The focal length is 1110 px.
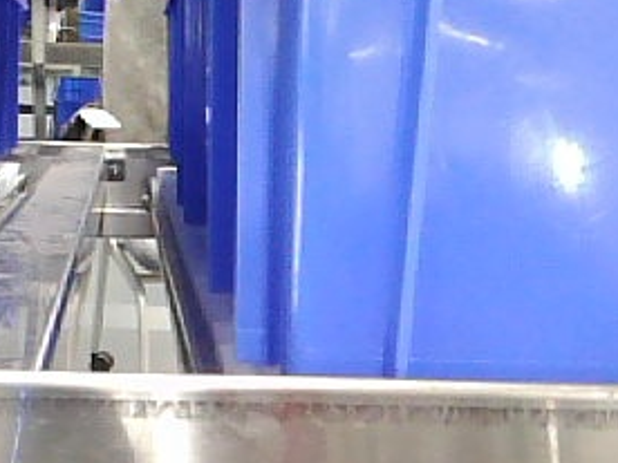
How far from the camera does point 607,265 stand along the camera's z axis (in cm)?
27.5

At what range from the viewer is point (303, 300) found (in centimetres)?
27.4

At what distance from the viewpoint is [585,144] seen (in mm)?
270

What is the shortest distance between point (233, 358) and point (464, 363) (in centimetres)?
6.8

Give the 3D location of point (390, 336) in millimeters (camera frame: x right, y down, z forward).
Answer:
(20, 26, 274)

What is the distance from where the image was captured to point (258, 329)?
0.980ft

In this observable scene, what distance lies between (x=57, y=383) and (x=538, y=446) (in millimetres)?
114

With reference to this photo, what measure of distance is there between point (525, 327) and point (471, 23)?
7.4cm

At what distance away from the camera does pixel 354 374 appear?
27.8 cm

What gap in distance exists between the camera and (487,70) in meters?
0.265

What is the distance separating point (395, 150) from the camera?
0.880 ft

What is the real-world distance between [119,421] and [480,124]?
109 mm

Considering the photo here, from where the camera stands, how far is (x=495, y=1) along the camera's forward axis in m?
0.262

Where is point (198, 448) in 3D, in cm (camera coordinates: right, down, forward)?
(-2.6, 5.1, 25.6)

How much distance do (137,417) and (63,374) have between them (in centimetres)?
2.0

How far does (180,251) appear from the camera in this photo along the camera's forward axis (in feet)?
2.054

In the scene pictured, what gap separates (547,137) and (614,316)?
4.7cm

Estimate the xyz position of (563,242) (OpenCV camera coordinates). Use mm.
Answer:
(60, 3, 273)
